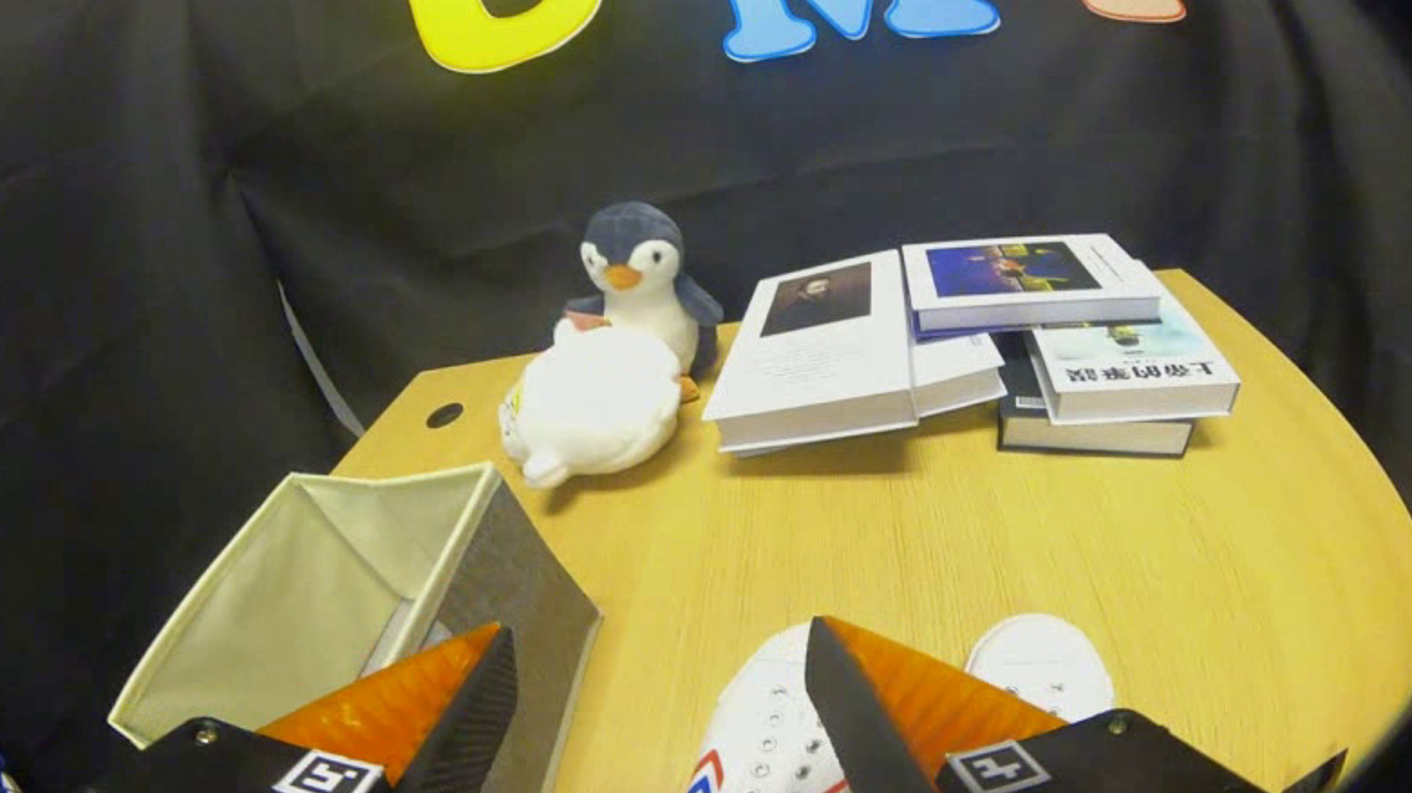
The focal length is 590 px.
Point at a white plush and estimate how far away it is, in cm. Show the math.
Pixel: (590, 409)
Endpoints: (500, 418), (681, 373)
Apparent span = √((681 - 500)² + (418 - 373)²) = 187 px
True span ≈ 17.3 cm
Distance = focal length · true span / apparent span = 590 · 17.3 / 187 = 54.6 cm
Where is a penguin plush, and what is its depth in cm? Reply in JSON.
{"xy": [653, 300], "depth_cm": 59.1}
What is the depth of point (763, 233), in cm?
77.2
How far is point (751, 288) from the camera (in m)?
0.822
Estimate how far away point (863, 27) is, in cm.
55.8
